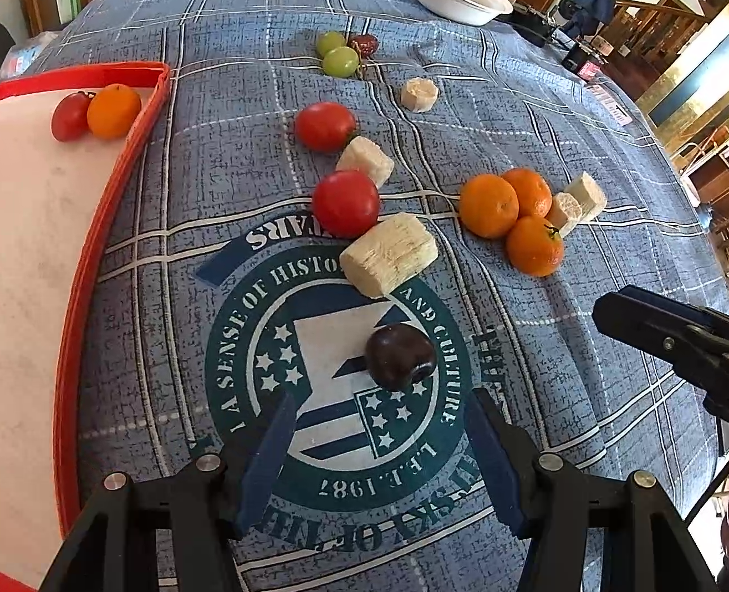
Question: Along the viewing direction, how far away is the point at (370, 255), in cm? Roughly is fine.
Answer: 14 centimeters

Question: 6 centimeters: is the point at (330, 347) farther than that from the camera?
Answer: Yes

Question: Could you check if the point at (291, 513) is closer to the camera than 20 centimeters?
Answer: Yes

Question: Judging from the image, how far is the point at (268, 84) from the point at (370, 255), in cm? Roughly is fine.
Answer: 16 centimeters

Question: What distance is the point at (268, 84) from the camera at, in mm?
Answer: 196 millimeters

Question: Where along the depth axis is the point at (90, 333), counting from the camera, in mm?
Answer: 118 millimeters

